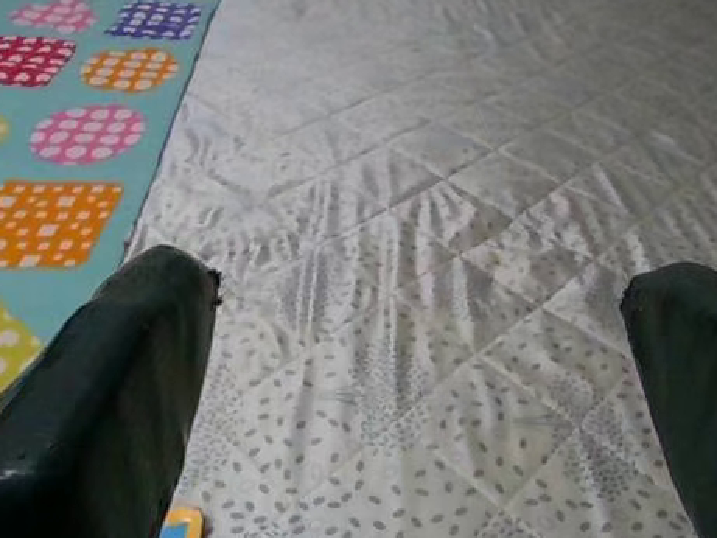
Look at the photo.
- depth excess of the spot at pixel (599, 164) over the spot at pixel (638, 448): 29.6 cm
- lens-to-spot at pixel (258, 112) distance: 81.2 cm
- camera range to the spot at pixel (444, 285): 59.6 cm
- depth to the spot at pixel (22, 297): 55.7 cm
- the spot at pixel (587, 201) depth: 71.0 cm
